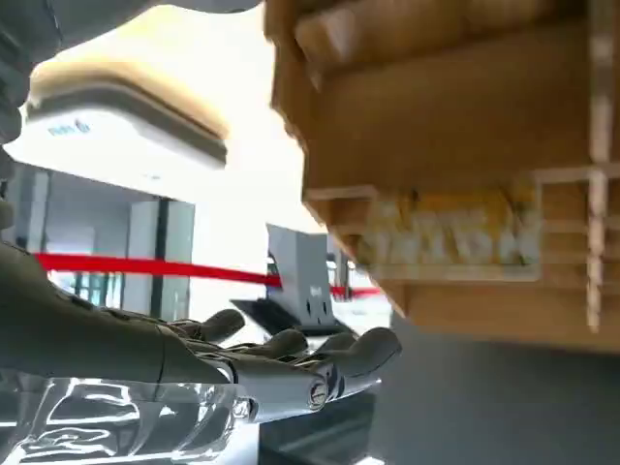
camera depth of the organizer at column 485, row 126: 14.1 centimeters
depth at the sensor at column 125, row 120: 24.2 centimeters
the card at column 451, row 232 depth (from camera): 13.2 centimeters
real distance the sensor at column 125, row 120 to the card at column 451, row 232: 19.9 centimeters
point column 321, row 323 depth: 159.0 centimeters
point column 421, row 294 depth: 26.6 centimeters
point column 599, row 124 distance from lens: 11.3 centimeters
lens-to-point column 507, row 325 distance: 23.8 centimeters
